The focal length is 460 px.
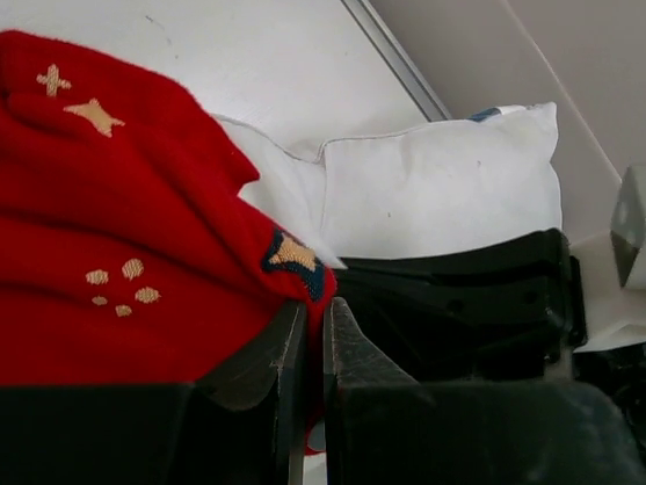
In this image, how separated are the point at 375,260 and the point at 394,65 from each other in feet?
1.742

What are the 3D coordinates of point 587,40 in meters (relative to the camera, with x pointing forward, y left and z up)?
(0.532, -0.315, 0.241)

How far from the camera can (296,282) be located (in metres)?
0.149

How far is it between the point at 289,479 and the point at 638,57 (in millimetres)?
613

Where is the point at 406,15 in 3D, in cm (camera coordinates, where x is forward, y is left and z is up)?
(69.2, -12.7, 34.5)

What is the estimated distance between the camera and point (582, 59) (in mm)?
548

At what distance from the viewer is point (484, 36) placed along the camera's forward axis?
2.046ft

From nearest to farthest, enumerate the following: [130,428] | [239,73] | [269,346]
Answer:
[130,428] < [269,346] < [239,73]

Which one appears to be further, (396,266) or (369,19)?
(369,19)

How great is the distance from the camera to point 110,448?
0.031 meters

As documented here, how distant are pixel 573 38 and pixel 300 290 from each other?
0.567 meters

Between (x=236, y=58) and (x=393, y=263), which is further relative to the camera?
(x=236, y=58)

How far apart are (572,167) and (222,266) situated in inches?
24.85

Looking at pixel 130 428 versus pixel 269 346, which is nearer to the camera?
pixel 130 428

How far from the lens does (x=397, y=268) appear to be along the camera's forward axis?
9.33 inches

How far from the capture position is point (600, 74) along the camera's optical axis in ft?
1.783

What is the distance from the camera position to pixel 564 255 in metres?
0.208

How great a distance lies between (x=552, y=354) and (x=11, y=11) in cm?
60.1

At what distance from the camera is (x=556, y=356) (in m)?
0.192

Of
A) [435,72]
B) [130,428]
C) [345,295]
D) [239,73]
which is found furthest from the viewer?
[435,72]

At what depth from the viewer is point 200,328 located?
162mm

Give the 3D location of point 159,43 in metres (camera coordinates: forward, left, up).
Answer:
(0.549, 0.195, 0.237)

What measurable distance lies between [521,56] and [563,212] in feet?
0.815
